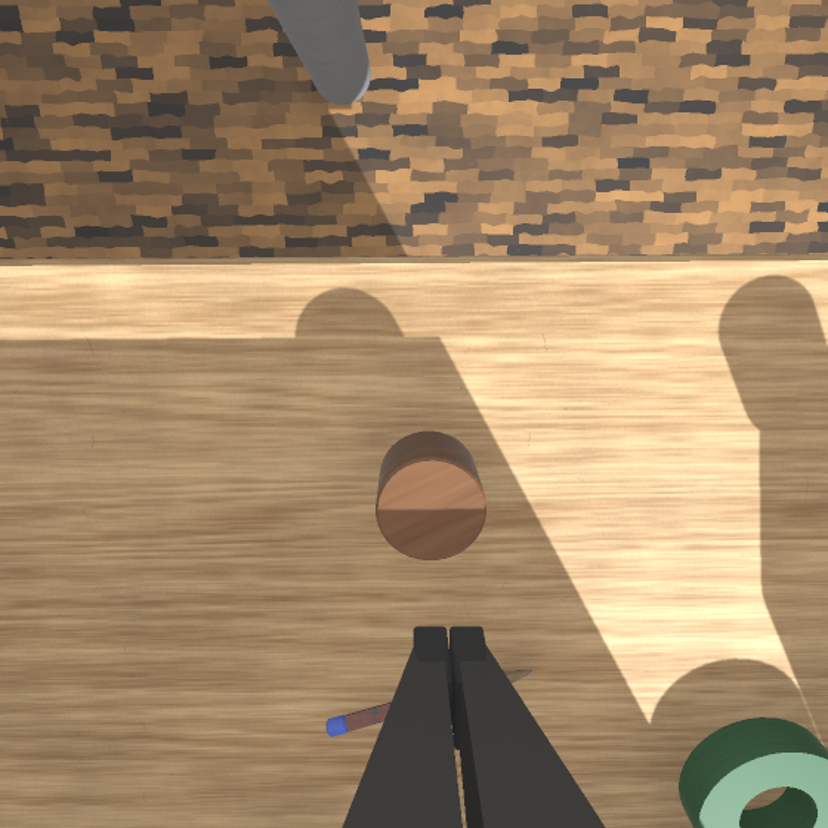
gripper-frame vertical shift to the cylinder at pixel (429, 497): up 2.1 cm
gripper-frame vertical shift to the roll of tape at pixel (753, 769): down 10.1 cm
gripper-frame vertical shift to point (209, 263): up 9.4 cm
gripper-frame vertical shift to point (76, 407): up 4.4 cm
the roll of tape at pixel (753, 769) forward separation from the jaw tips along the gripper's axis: 6.5 cm
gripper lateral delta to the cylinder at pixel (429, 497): left 0.3 cm
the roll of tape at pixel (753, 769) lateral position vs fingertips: right 12.8 cm
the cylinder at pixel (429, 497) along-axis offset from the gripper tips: 5.3 cm
